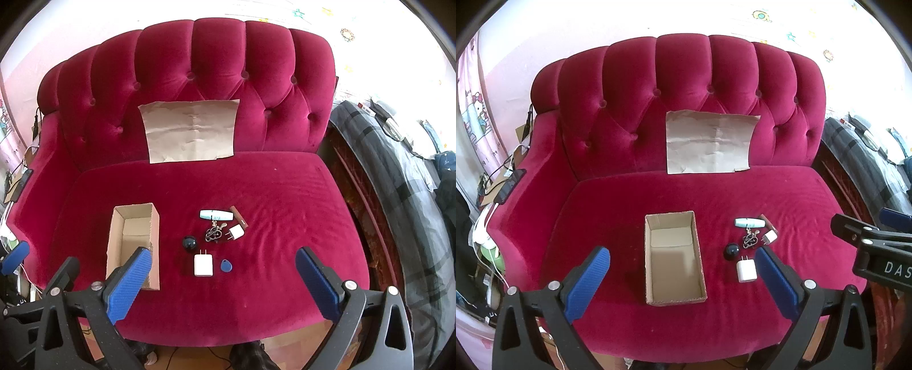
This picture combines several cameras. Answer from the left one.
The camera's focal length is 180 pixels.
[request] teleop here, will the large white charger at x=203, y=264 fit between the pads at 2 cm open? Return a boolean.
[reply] false
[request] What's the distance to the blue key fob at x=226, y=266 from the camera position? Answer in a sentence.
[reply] The distance from the camera to the blue key fob at x=226, y=266 is 40.9 cm.
